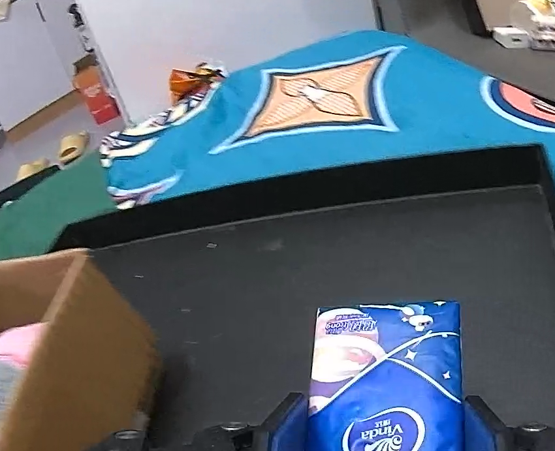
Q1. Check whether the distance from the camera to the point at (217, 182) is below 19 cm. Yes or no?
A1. no

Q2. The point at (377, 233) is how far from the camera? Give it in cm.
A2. approx. 31.9 cm

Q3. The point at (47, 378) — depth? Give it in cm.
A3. approx. 19.7 cm

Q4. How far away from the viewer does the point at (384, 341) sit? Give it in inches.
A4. approx. 5.4 in

